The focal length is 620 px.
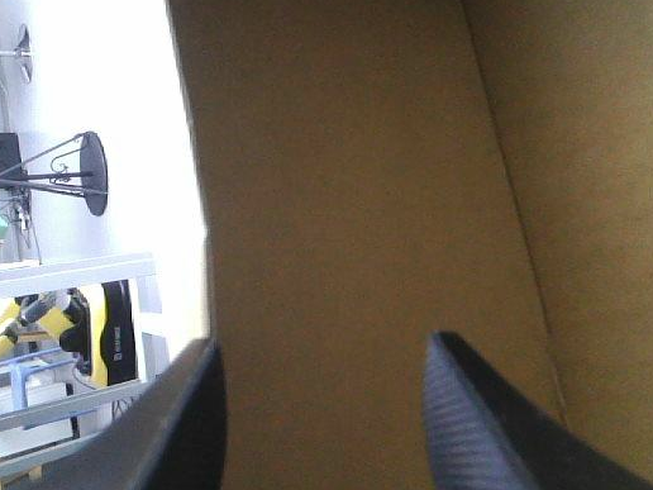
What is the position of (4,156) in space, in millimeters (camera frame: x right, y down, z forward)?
(-2391, -661, 4635)

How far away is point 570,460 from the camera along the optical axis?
0.253 ft

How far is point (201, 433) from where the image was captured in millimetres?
100

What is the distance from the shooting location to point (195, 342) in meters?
0.115

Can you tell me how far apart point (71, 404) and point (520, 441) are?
128.57 inches

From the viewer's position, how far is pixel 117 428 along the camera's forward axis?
3.34 inches

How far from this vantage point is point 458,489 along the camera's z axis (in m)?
0.099

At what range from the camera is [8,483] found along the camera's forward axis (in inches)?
104.29

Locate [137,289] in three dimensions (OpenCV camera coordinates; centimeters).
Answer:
(-103.2, 24.1, 342.5)

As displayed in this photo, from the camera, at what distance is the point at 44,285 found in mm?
1857

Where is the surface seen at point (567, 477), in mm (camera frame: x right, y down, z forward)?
(27, 26, 73)

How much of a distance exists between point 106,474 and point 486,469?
0.157 feet

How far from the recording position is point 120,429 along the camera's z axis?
0.277 feet

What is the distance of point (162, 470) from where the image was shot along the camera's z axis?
79 mm
